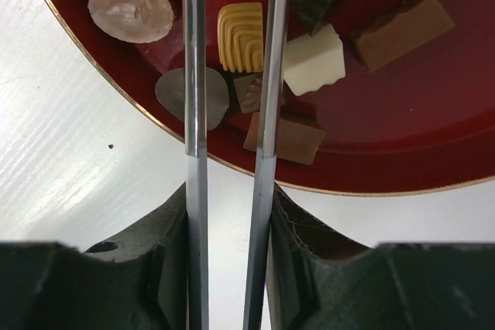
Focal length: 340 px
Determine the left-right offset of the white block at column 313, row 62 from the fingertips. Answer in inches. right: 1.3 inches
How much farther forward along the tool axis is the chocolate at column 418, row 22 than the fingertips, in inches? about 1.5 inches
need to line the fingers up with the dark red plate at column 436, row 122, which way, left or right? right
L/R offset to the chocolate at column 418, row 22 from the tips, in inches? right: 2.9 inches
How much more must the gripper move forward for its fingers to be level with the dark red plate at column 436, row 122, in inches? about 1.4 inches
